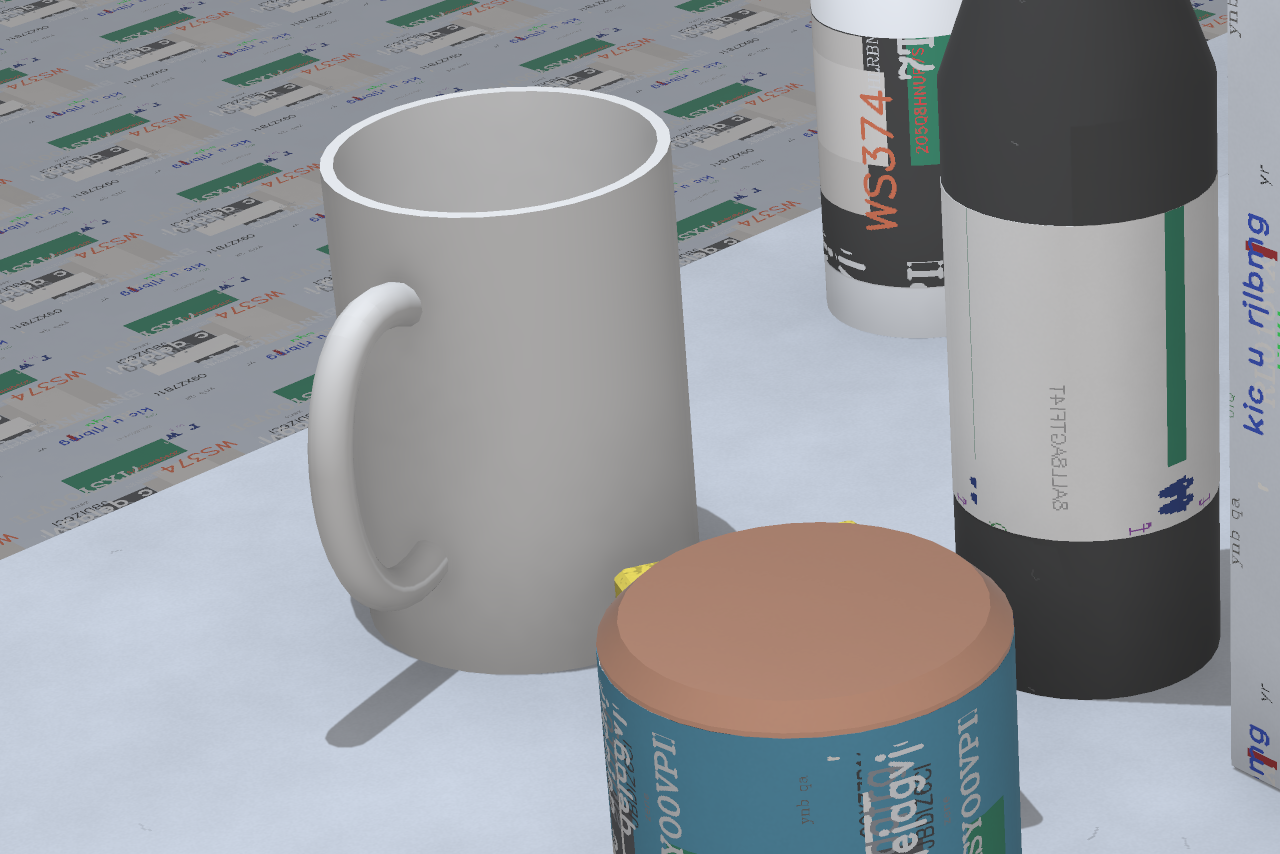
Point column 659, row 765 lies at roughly 66.7 cm from the camera.
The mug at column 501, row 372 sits 86.1 cm from the camera.
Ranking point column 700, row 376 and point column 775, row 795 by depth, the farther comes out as point column 700, row 376.
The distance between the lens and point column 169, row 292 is 296.4 cm.
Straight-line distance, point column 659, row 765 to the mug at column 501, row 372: 20.9 cm.
